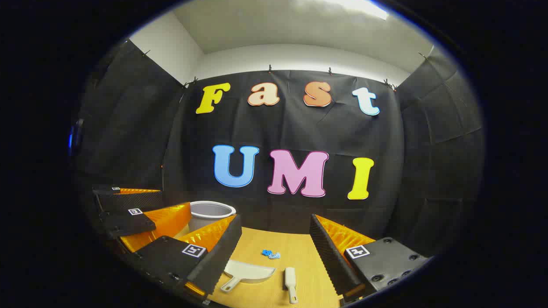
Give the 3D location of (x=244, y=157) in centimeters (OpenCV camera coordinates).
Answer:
(-19.2, 2.2, 88.7)

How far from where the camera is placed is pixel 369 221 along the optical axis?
0.675 m

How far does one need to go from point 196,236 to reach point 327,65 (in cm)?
150.9

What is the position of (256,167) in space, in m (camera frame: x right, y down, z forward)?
(-0.106, 0.096, 0.863)

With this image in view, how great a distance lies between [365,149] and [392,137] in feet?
0.955

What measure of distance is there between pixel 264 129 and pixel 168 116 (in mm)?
866

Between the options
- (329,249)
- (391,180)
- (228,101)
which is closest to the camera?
(329,249)

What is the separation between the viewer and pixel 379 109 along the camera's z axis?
32.23 inches

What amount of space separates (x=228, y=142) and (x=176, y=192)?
642mm

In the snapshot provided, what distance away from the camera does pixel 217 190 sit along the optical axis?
2.862 feet

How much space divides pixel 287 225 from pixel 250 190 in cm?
34.5

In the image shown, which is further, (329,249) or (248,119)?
(248,119)

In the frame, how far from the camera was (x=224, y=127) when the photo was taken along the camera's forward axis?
94.8cm

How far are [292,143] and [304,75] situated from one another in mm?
701

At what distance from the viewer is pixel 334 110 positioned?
0.868 m

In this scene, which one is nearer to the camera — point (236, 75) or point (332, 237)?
point (332, 237)

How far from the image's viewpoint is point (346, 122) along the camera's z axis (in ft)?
2.750

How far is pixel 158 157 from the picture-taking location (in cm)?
83.7

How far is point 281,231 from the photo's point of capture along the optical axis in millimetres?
764

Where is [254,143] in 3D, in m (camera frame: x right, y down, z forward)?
(-0.127, -0.074, 0.897)

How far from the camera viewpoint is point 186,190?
0.904 meters

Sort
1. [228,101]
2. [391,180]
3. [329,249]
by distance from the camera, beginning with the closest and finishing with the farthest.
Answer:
[329,249] < [391,180] < [228,101]
